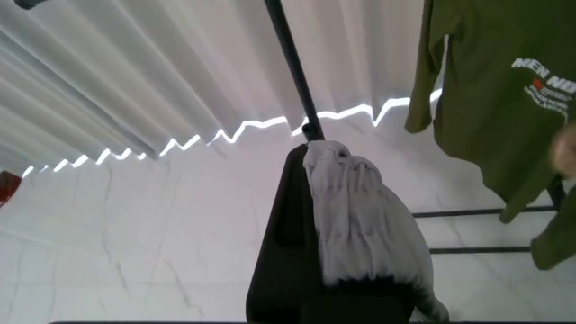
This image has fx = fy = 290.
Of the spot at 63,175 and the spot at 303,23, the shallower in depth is the spot at 303,23.
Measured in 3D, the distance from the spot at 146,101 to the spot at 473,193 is 1.54m.
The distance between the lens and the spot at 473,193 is 1.14m.
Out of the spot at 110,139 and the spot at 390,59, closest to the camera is the spot at 390,59.
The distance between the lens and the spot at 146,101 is 1.46m.
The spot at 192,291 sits 1.30m from the camera.
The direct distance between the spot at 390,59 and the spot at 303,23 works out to 0.41m.
